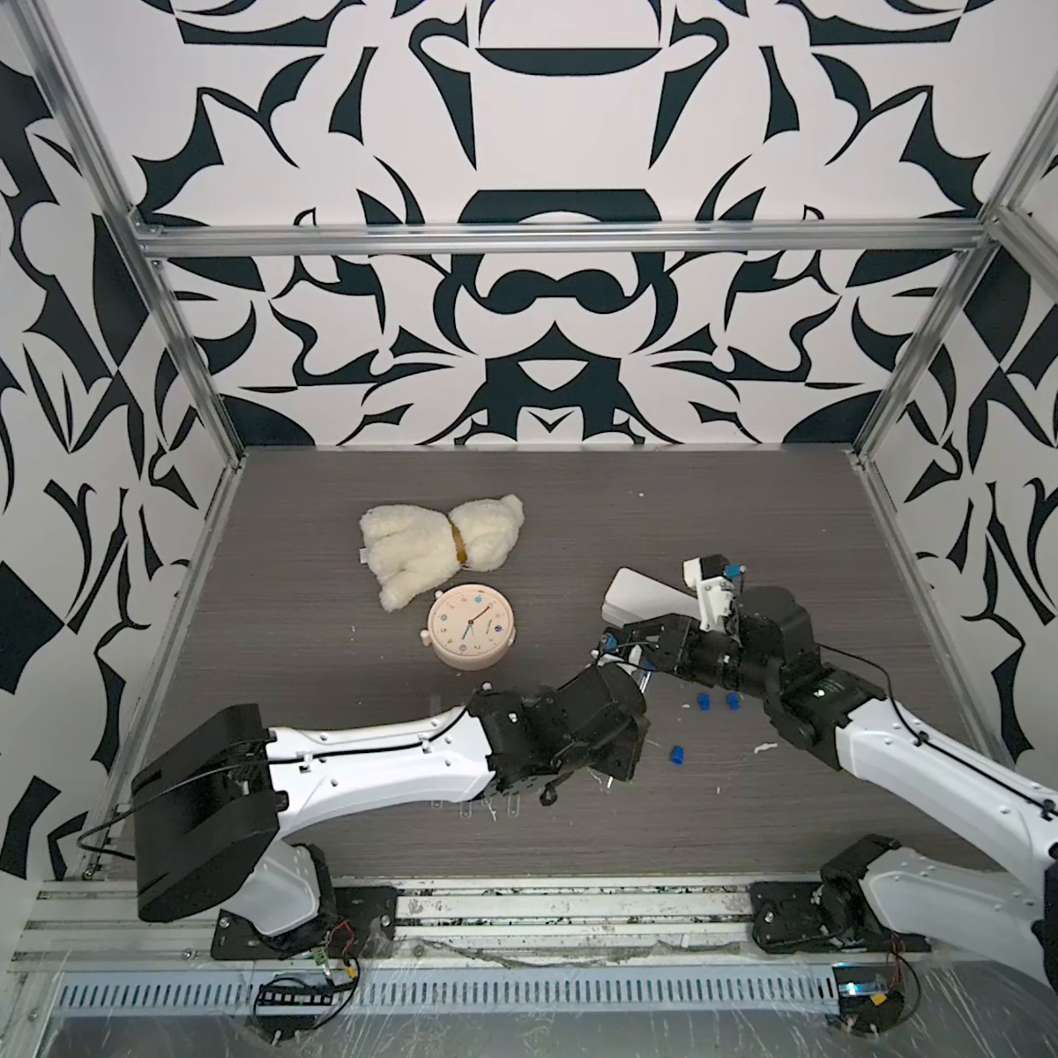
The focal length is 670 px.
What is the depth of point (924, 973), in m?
0.723
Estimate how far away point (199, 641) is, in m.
1.014
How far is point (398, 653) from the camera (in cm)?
97.6
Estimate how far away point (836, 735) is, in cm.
59.0
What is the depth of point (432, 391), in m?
1.177
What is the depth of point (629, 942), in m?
0.747
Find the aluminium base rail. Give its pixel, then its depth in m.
(668, 928), 0.756 m
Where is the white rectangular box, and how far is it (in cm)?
(630, 597), 98.8 cm
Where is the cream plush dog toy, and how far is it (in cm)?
(408, 549), 96.4 cm
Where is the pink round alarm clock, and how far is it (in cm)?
(471, 625), 96.9 cm
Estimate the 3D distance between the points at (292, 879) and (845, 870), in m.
0.531
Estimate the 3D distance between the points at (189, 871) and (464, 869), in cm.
46.1
